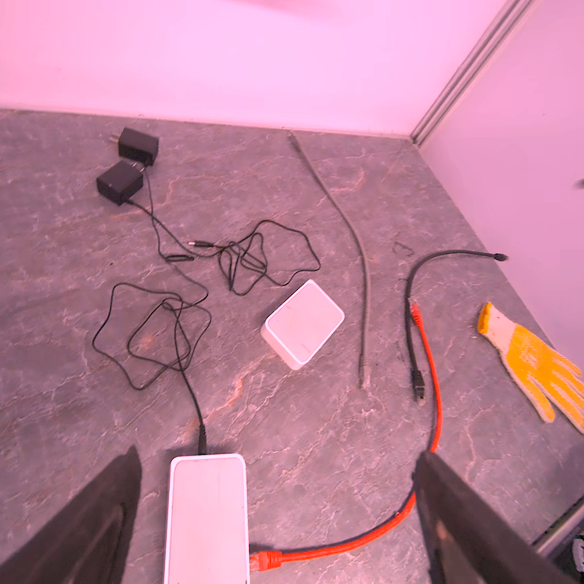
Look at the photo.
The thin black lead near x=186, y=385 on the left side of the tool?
yep

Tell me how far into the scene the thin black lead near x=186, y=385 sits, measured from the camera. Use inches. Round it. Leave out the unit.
14

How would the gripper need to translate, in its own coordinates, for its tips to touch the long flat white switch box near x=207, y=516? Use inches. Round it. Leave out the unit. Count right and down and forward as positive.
-2, +8, +4

